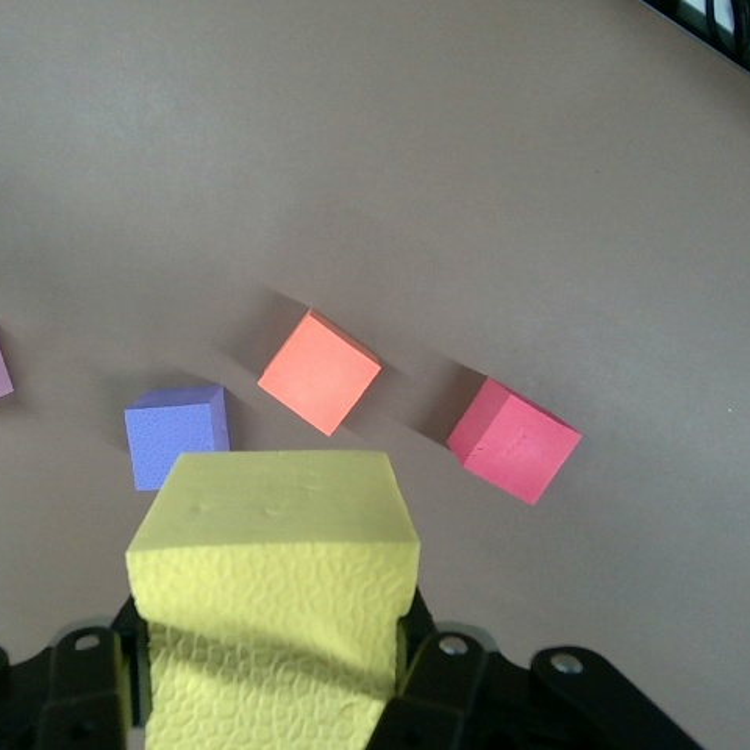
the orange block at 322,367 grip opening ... 6.3cm.
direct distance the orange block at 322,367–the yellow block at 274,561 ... 29.5cm.
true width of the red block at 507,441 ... 7.8cm.
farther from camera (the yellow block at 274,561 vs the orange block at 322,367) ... The orange block.
